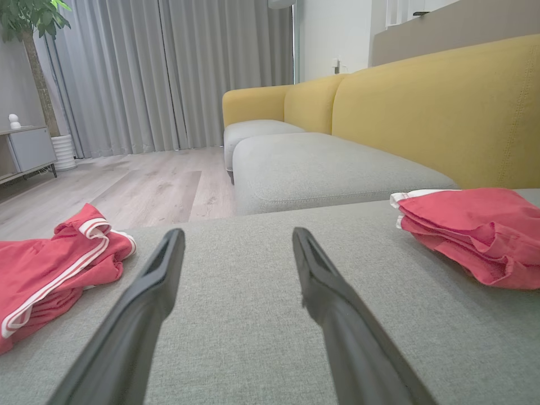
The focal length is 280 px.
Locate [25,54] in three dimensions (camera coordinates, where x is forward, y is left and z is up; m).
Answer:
(2.576, 2.562, 1.570)

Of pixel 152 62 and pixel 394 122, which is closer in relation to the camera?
pixel 394 122

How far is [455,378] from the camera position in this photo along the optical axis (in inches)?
7.81

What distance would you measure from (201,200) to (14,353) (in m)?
1.498

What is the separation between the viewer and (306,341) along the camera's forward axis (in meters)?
0.225

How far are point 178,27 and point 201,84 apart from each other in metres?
0.672

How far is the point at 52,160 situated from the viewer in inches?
94.67

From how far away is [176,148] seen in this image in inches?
142.91

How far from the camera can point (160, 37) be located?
3.208m

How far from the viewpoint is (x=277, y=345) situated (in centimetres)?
22.1

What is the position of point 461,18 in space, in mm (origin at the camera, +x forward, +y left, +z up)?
(1152, -746, 720)

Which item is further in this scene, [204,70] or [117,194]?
[204,70]

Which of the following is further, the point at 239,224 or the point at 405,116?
the point at 405,116

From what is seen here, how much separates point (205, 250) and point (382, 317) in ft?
0.729

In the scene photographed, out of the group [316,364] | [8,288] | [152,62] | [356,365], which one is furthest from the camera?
[152,62]

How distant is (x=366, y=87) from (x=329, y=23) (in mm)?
1471

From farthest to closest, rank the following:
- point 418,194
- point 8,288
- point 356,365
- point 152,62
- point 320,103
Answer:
1. point 152,62
2. point 320,103
3. point 418,194
4. point 8,288
5. point 356,365

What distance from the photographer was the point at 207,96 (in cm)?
350.9

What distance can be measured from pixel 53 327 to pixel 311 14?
327.0 cm

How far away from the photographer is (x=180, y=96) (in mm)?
3448

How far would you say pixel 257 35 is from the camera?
3.409 m

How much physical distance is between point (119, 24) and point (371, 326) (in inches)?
161.68

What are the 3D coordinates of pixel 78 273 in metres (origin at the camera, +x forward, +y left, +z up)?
(0.278, 0.212, -0.078)
